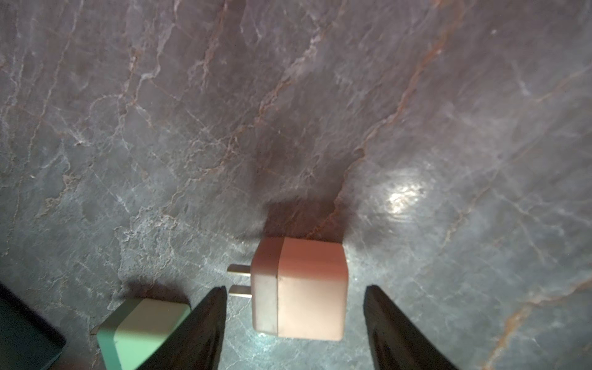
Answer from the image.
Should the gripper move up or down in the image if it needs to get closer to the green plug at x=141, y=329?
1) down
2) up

1)

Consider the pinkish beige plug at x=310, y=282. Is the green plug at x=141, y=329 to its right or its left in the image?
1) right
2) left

2)

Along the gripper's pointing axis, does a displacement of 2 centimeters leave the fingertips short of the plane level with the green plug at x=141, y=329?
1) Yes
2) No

2)

